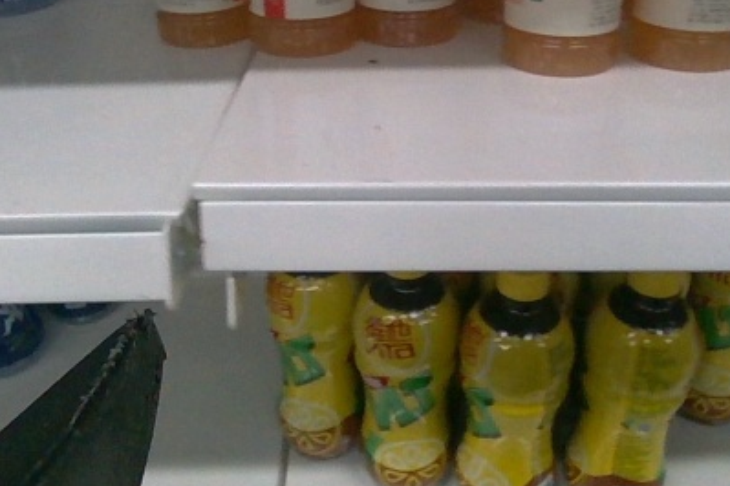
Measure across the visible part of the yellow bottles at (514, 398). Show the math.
Real size ≈ 5.8 cm
Edge pixels: (463, 397), (562, 400)
Size in the image = √((562 - 463)² + (400 - 397)²) = 99 px
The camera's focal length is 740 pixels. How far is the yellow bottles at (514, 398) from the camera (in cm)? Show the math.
Distance from the camera = focal length · real size / size in the image = 740 · 5.8 / 99 = 43.4 cm
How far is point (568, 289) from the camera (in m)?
0.450
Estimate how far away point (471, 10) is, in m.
0.478
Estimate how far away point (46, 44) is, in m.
0.477
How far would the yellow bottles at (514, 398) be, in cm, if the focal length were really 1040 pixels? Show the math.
Distance from the camera = focal length · real size / size in the image = 1040 · 5.8 / 99 = 60.9 cm
